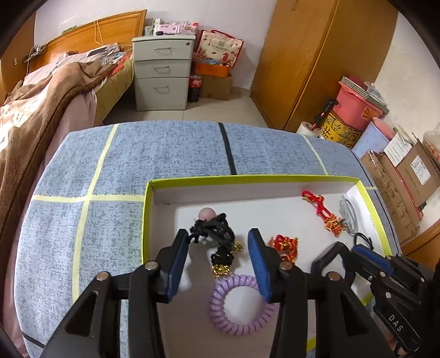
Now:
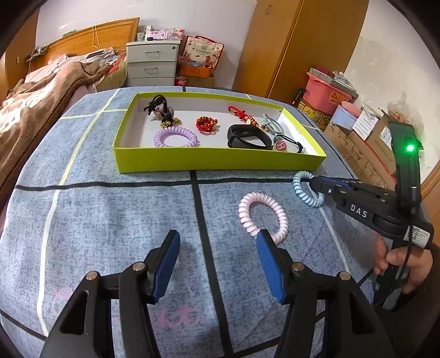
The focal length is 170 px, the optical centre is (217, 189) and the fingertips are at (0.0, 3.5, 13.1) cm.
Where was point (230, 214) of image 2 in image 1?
out of view
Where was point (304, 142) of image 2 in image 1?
[373, 234]
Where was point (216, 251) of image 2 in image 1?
out of view
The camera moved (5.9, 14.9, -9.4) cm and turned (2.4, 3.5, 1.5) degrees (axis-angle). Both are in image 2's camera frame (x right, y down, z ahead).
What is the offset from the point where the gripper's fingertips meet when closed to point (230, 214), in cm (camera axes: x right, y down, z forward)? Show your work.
Same point in image 1: out of view, so can't triangulate
Depth ≈ 15.6 cm
Right of the camera = (x − centre x) × depth ÷ focal length = (230 − 217) × 15.6 ÷ 170 = 1.2 cm
Down from the camera = (y − centre y) × depth ÷ focal length = (214 − 189) × 15.6 ÷ 170 = 2.3 cm
From the fingertips = (right, down, depth) − fingertips = (1.2, 2.3, 15.6) − (0.0, 3.5, 13.1) = (1.2, -1.2, 2.5) cm
Would closing now pinch that exact spot? no
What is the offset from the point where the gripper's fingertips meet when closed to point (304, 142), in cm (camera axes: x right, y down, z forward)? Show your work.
Same point in image 1: (373, 234)
Lens distortion: too large to triangulate
Depth ≈ 25.6 cm
Right of the camera ≈ 15.0 cm
Down from the camera ≈ -8.1 cm
From the fingertips = (right, down, depth) − fingertips = (15.0, -8.1, 25.6) − (0.0, 3.5, 13.1) = (15.0, -11.6, 12.5) cm
Would closing now pinch that exact spot? no
